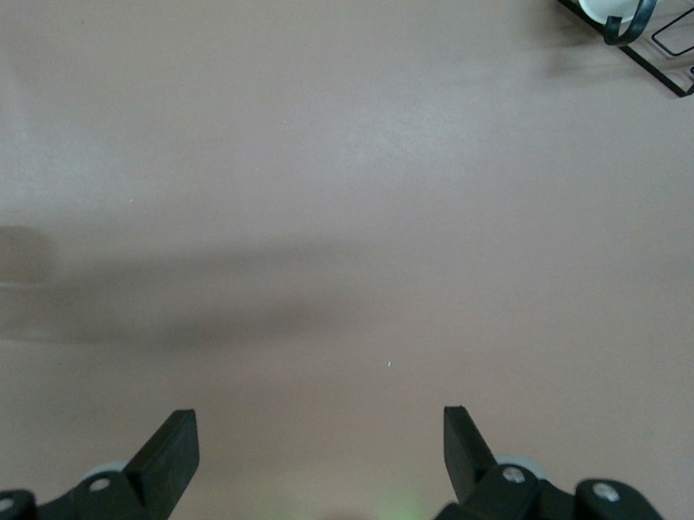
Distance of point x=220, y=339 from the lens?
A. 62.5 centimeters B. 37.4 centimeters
A
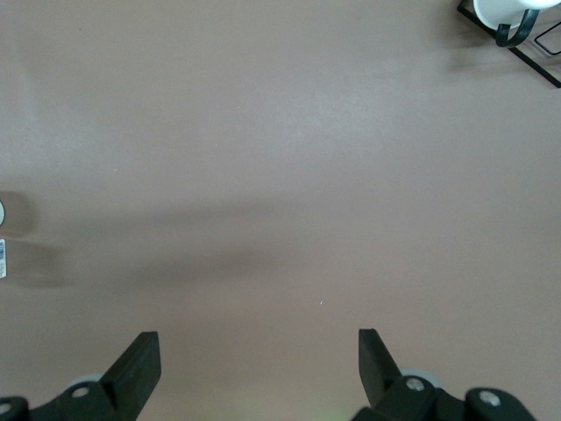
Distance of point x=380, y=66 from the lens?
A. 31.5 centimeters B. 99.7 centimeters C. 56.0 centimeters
C
